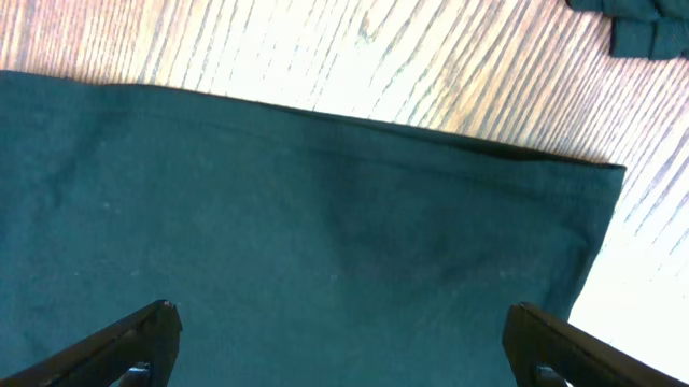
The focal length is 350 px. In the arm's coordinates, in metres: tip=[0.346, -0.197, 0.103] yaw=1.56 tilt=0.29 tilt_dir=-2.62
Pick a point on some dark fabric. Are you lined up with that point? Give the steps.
Dark fabric: at (342, 238)
Going straight down, the gripper lands at: (371, 219)
Gap right in the image: about -0.017 m
Gap up in the image: about -0.012 m
Image right, in the arm's axes = (cos(yaw), sin(yaw)) = (cos(1.56), sin(1.56)) = (0.011, 1.000)
Image up, in the arm's axes = (-sin(yaw), cos(yaw)) = (-1.000, 0.011)
Move = gap right * image right + gap up * image up = -0.017 * (0.011, 1.000) + (-0.012) * (-1.000, 0.011) = (0.012, -0.017) m
New position = tip + move = (0.346, -0.197) + (0.012, -0.017) = (0.358, -0.214) m
Length of the move = sqrt(0.012^2 + (-0.017)^2) = 0.021 m
Lined up (within 0.02 m)? 0.021 >= 0.02, so no
